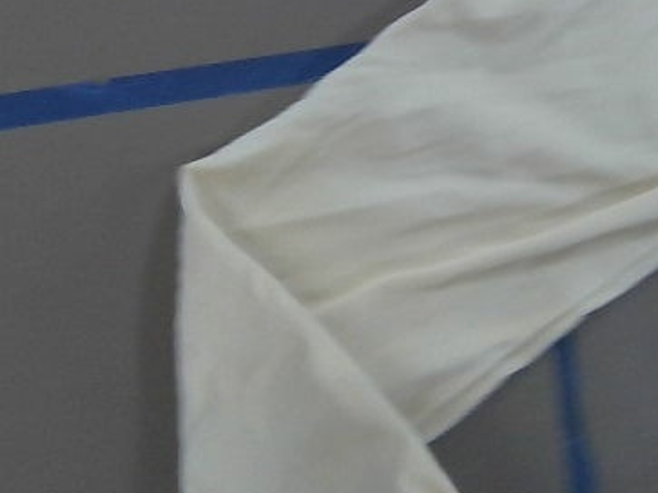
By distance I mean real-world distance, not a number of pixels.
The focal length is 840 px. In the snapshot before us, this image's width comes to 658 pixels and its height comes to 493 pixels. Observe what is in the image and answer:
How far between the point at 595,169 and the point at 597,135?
1.1cm

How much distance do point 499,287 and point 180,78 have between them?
111 millimetres

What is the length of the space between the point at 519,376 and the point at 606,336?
0.107 ft

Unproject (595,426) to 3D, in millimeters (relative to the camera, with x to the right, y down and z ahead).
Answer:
(85, 58, 267)

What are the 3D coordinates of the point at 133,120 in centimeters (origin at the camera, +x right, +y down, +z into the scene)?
(-5.4, -3.5, 23.8)

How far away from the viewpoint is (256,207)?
0.239 meters

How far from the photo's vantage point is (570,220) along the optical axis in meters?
0.254

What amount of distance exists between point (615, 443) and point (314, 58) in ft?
0.508

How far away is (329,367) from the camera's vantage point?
0.222 meters

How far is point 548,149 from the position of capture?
0.818 feet

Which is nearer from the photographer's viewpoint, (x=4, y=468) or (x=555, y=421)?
(x=4, y=468)

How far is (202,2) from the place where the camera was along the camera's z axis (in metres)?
0.239

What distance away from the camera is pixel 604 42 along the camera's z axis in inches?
9.96

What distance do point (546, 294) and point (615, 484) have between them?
0.225 feet

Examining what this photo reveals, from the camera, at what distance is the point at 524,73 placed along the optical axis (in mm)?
250

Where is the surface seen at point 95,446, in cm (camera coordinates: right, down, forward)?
(-6.3, 5.4, 24.3)

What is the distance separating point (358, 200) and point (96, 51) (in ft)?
0.270

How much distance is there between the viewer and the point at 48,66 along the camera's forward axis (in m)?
0.234

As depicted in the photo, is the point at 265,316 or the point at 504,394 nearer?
the point at 265,316

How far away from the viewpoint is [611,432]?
0.881ft

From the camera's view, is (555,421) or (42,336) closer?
(42,336)
